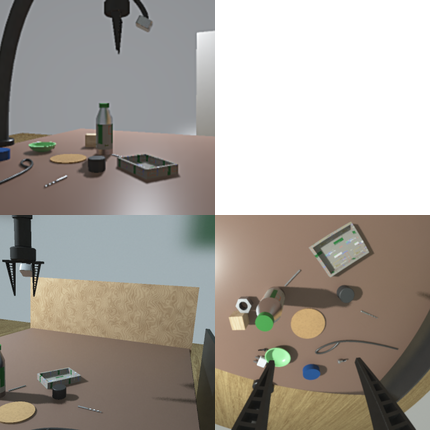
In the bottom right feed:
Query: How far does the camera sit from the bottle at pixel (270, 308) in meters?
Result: The camera is 0.224 m from the bottle at pixel (270, 308).
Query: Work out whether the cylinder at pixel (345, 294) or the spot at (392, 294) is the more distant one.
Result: The spot at (392, 294) is deeper.
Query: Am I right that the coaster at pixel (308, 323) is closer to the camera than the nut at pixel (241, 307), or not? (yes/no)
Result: no
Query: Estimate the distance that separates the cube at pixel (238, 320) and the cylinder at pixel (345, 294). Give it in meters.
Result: Close to 0.274 m.
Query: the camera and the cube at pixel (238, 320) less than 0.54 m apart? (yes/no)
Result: yes
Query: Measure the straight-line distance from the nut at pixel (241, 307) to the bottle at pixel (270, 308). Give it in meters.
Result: It's about 0.155 m.
